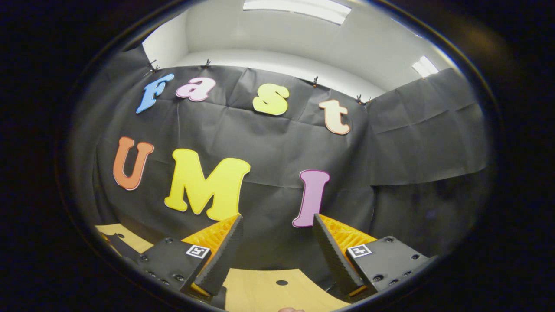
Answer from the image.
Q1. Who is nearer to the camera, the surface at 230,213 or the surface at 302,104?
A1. the surface at 230,213

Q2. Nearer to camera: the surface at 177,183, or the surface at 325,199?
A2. the surface at 177,183

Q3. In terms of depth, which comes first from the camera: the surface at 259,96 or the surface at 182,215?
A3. the surface at 182,215

